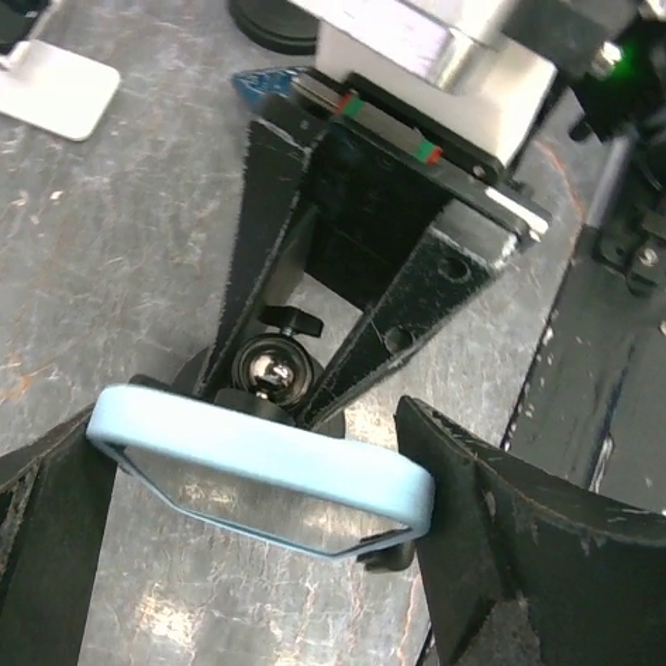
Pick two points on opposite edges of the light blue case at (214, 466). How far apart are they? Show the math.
Actual size ≈ 7.2 cm
Endpoints: (86, 433), (428, 522)
Size in pixels = √((428 - 86)² + (522 - 433)²) = 353 px
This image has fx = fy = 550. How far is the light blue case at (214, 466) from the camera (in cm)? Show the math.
Distance from the camera = focal length × actual size / size in pixels = 550 × 7.2 / 353 = 11.2 cm
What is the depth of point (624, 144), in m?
0.43
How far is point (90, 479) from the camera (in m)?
0.12
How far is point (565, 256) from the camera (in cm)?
40.7
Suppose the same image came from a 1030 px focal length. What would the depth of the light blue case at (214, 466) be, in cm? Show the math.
Distance from the camera = focal length × actual size / size in pixels = 1030 × 7.2 / 353 = 21.0 cm
